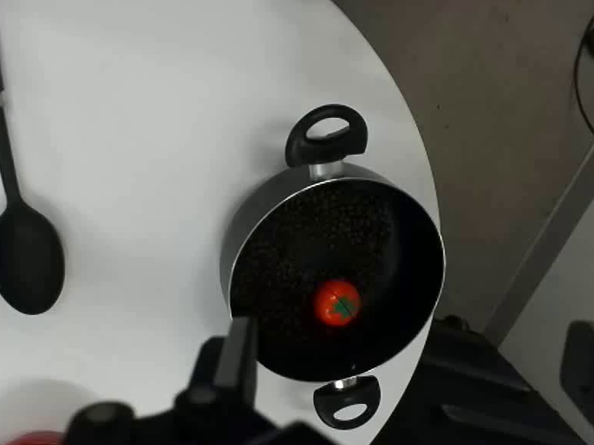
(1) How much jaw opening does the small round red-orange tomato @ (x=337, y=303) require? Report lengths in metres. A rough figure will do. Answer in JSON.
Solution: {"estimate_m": 0.06}
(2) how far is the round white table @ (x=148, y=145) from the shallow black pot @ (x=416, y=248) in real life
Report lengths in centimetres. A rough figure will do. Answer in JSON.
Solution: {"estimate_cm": 34}
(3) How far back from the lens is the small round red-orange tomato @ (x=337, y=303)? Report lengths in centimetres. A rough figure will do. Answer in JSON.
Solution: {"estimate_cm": 69}
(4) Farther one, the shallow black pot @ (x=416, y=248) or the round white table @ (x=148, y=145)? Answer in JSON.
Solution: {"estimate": "shallow black pot"}
